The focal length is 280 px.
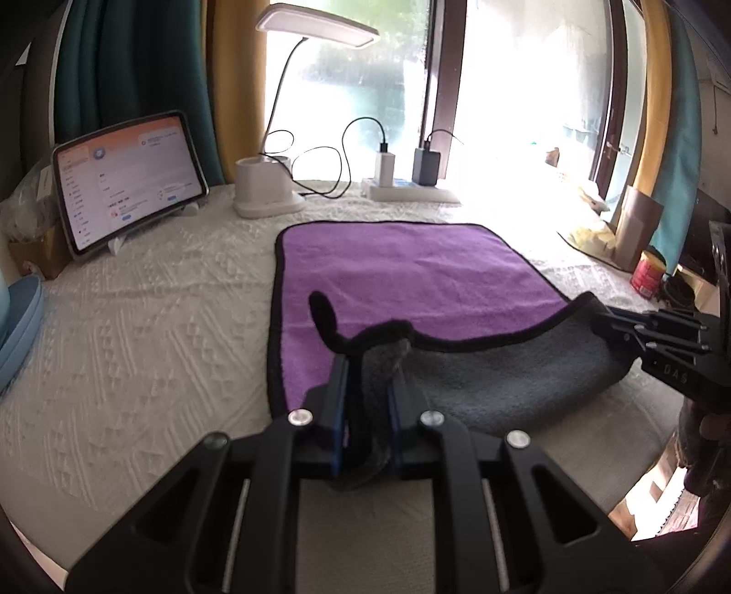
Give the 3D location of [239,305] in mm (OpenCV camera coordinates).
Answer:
(-100, 8, 212)

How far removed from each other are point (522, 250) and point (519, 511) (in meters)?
0.382

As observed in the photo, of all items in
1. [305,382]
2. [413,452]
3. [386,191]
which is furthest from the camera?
[386,191]

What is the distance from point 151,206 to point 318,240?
267 millimetres

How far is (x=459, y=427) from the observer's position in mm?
69

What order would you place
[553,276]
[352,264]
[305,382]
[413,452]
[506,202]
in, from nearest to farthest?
[413,452]
[305,382]
[352,264]
[553,276]
[506,202]

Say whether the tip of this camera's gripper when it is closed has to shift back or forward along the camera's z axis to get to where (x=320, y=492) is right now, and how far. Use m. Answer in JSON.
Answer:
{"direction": "back", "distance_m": 0.020}

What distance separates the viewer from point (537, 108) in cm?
58.2

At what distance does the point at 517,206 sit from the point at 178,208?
66.5cm

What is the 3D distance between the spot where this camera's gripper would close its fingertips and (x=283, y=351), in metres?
0.069

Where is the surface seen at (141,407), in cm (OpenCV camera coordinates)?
(-13.9, 7.0, 12.5)

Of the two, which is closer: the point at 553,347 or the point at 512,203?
the point at 553,347

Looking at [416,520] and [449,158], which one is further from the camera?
[449,158]

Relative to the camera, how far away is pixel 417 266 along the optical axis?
0.912ft

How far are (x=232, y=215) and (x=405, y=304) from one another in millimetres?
288

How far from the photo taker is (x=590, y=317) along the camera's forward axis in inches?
7.06

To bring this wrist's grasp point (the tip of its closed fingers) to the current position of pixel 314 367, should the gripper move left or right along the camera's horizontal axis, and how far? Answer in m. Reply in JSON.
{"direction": "left", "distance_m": 0.030}

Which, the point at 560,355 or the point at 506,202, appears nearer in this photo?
the point at 560,355

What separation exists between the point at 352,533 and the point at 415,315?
0.161 m

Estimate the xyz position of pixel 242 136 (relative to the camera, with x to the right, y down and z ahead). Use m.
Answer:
(-0.214, -0.283, 0.404)

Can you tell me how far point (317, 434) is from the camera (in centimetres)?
7.1

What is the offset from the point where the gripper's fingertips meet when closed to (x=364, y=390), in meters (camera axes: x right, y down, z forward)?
(0.001, 0.003, -0.022)

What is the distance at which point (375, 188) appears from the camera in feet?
1.460

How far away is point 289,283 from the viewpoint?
0.237 m

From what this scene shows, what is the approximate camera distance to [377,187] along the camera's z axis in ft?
1.460

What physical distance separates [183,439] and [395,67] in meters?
0.744

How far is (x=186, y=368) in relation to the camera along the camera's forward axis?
0.511ft
